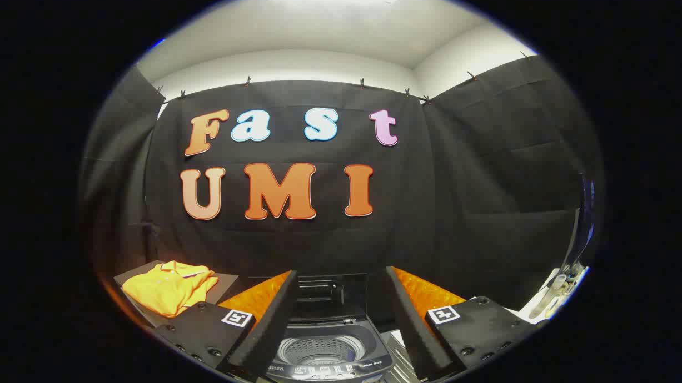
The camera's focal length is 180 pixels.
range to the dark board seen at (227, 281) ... 16 in
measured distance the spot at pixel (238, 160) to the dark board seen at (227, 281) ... 28 in
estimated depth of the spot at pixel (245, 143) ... 34 in
